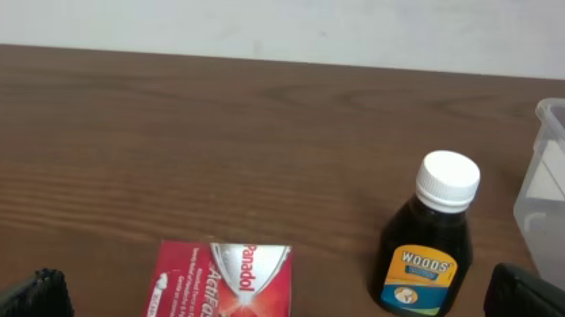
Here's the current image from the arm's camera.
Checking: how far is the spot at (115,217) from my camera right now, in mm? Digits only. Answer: 350
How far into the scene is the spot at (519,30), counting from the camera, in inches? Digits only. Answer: 22.7
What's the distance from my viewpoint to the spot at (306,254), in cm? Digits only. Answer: 33.1
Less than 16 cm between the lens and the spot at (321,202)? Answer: nope
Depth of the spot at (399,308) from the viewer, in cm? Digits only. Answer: 28.7
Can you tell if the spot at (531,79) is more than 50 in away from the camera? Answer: nope
